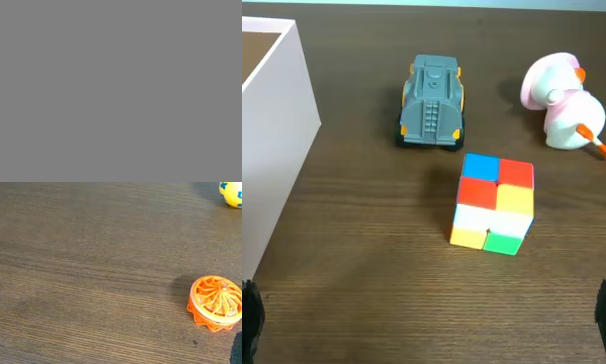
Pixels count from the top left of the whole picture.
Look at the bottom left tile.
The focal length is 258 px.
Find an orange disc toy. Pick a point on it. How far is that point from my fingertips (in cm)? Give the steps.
Where the fingertips would meet: pixel (110, 347), depth ~ 9.5 cm
Orange disc toy: pixel (217, 303), depth ~ 23.6 cm
Forward = object depth - fingertip depth = 23.6 - 9.5 = 14.1 cm
Right of the fingertips ~ 9.8 cm
Down from the fingertips ~ 1.0 cm
Distance = sqrt(forward**2 + right**2 + down**2) = sqrt(14.1**2 + 9.8**2 + 1.0**2) = 17.2 cm
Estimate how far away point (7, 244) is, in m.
0.317
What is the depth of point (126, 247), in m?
0.319
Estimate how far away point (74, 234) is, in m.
0.332
